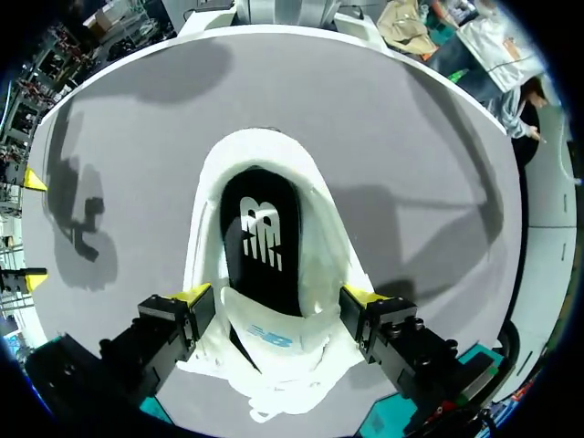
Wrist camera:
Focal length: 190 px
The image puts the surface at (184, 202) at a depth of 18.3 centimetres.
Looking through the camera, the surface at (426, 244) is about 20.5 centimetres away.
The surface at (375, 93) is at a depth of 20.4 centimetres.
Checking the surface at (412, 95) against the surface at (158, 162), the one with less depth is the surface at (158, 162).
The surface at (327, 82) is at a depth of 19.9 centimetres.
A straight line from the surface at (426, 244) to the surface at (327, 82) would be 24.7 centimetres long.
